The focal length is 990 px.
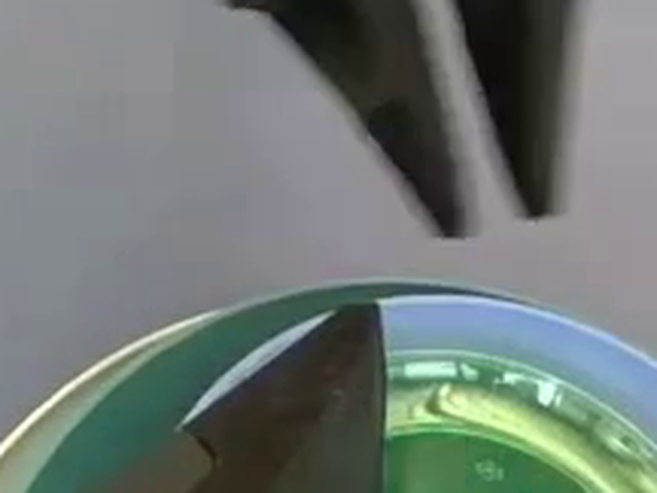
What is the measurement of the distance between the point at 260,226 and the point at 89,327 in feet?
0.260

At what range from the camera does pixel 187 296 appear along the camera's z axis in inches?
14.28

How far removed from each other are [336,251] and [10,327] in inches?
4.77

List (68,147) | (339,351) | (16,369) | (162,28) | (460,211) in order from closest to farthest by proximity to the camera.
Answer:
(339,351)
(460,211)
(16,369)
(68,147)
(162,28)

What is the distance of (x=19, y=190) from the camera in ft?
1.245

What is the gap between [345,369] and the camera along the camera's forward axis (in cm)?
8.7

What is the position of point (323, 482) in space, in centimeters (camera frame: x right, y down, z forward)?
(0.0, 1.7, 7.5)

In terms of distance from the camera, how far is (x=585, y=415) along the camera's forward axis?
11.93 inches

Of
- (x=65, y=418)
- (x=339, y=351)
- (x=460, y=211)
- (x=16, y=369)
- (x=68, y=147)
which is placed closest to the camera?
(x=339, y=351)

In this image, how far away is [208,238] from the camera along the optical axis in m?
0.383

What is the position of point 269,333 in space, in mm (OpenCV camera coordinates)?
(-16, 25, 298)

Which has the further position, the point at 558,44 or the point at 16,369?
the point at 16,369

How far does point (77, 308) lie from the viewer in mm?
350

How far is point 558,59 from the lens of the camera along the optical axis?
0.223 metres

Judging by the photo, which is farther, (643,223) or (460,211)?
(643,223)

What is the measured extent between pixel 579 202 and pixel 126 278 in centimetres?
20.7

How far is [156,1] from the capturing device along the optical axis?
0.474 meters

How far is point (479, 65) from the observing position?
24.4 cm

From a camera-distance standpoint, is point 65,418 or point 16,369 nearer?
point 65,418

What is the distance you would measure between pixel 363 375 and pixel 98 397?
21.0cm

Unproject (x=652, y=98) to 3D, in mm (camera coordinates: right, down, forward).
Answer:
(177, -80, 517)

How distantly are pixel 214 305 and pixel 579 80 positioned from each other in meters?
0.254
